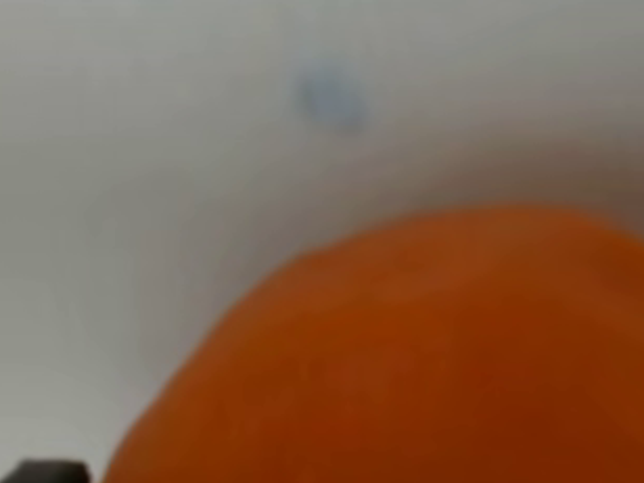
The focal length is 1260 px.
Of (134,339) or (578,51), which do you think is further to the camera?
(134,339)

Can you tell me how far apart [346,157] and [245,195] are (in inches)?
0.48

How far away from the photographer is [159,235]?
0.144 metres

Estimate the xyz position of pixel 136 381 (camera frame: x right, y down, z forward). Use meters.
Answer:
(-0.021, 0.016, 0.151)

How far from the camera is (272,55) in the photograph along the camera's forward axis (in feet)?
0.443

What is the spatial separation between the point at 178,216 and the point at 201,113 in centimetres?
1.2

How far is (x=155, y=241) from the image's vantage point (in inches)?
5.70

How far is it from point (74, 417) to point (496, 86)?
0.064m

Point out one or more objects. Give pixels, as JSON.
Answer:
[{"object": "orange", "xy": [488, 469]}]

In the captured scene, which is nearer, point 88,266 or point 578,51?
point 578,51

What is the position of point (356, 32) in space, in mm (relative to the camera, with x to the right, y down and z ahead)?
(4, -22, 132)

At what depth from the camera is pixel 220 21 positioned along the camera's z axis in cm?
13.5

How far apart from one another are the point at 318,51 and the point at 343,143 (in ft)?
0.034

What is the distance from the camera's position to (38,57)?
5.56 inches

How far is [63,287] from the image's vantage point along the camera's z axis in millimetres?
149

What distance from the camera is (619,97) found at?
0.419 ft

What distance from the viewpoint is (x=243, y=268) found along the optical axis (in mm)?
143
